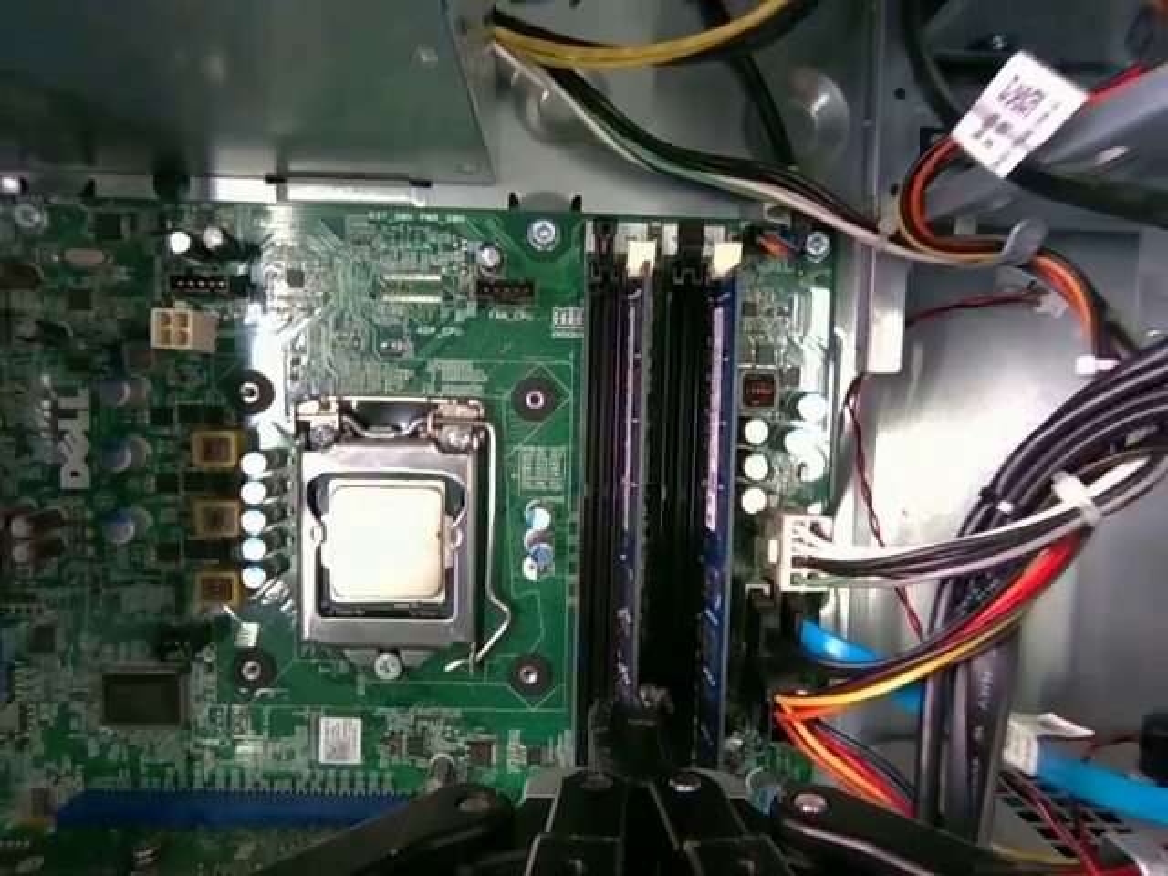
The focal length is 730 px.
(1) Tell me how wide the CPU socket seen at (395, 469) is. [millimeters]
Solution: About 50 millimeters
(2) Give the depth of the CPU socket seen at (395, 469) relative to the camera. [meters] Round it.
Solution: About 0.19 meters
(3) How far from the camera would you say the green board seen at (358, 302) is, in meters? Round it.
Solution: About 0.19 meters
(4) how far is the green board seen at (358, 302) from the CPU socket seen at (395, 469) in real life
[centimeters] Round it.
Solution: About 5 centimeters
